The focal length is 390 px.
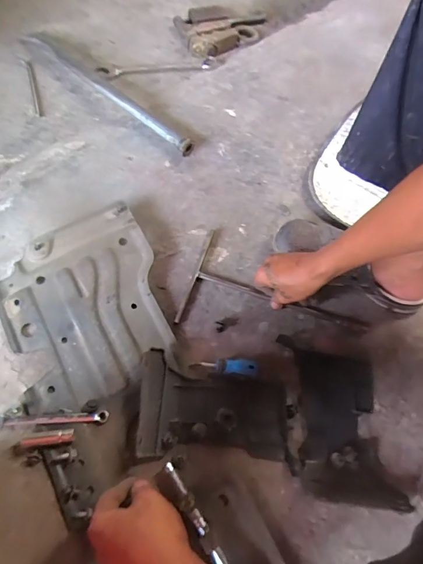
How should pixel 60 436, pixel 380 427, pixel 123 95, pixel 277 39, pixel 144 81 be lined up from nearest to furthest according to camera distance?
pixel 60 436, pixel 380 427, pixel 123 95, pixel 144 81, pixel 277 39

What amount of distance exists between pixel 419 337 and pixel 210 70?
0.742 m

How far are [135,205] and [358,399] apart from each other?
48.9 cm

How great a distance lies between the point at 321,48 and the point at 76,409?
0.996 m

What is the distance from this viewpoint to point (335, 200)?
2.490 ft

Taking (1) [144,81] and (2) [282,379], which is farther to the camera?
(1) [144,81]

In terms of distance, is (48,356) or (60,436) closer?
(60,436)

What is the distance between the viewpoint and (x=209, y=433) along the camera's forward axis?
0.543 metres

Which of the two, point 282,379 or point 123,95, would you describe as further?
point 123,95

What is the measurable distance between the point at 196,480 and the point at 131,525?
7.86 inches

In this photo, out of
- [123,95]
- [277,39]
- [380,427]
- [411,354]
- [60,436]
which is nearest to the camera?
[60,436]

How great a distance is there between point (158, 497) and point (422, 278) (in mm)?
503

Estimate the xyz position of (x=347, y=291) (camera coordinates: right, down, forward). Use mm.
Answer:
(235, 16, 673)

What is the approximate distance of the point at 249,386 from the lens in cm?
58.0

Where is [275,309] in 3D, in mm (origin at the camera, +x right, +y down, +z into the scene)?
(106, 45, 640)

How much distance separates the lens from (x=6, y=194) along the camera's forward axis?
0.696 m

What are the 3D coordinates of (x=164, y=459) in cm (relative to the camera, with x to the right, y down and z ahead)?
(-6.3, 23.8, 52.3)

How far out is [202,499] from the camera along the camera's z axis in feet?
1.687

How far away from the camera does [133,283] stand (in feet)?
2.028

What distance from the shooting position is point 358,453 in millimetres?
544

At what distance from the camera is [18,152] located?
75.8 cm

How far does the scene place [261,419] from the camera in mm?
561

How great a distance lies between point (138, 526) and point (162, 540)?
0.092 feet
